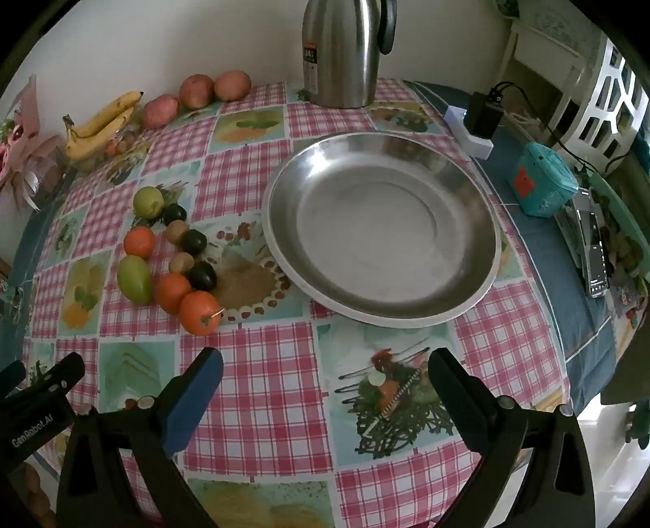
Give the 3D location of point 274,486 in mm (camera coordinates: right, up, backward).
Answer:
(-37, -152, -133)

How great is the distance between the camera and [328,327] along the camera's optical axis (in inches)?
7.79

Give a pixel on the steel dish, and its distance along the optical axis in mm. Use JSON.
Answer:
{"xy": [284, 260], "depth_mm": 186}

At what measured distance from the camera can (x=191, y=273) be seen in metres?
0.198

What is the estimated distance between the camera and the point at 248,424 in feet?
0.524

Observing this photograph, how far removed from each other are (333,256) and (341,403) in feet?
0.411

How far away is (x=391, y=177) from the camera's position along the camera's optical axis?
0.264 meters

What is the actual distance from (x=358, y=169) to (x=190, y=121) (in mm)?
335

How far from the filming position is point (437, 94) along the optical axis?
386mm

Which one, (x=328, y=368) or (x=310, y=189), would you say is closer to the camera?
(x=328, y=368)

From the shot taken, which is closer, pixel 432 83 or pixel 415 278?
pixel 415 278

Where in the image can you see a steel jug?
[343,49]

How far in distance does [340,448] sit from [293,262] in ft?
0.481

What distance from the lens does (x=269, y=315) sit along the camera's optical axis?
20.3cm

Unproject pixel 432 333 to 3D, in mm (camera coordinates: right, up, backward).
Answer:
(90, -45, -191)

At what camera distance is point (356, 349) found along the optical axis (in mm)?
188

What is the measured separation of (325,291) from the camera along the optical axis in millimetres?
187

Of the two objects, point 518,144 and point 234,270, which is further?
point 518,144

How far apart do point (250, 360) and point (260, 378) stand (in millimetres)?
17
